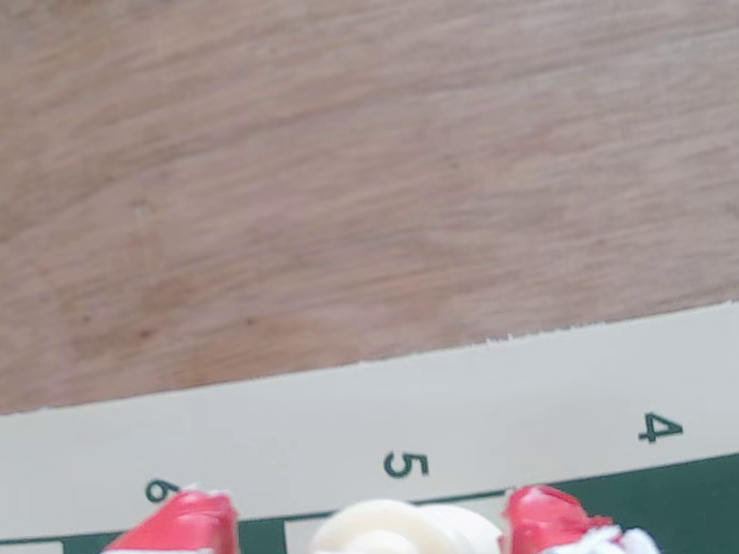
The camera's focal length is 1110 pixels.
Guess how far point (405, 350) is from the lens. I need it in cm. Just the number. 16.8
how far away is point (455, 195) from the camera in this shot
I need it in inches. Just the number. 6.9
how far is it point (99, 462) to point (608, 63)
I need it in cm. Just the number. 10.5
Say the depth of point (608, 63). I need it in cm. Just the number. 17.8
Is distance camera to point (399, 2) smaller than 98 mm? No.
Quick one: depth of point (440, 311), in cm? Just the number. 16.9
